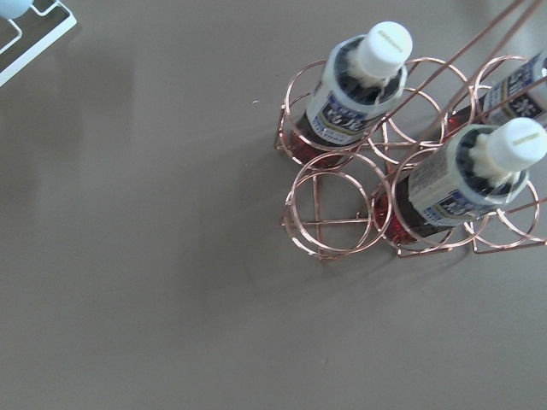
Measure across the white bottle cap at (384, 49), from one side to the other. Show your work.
True span ≈ 3.0 cm
Edge pixels: (366, 36), (403, 63)
Apparent span = sqrt((403 - 366)^2 + (63 - 36)^2) = 46 px
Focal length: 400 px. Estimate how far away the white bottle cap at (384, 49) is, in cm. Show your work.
Depth = focal length * true span / apparent span = 400 * 3.0 / 46 = 26.1 cm
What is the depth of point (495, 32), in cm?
51.2
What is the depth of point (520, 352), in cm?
43.1
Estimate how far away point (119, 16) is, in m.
0.480
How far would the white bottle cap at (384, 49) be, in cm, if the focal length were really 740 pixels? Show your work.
Depth = focal length * true span / apparent span = 740 * 3.0 / 46 = 48.3 cm
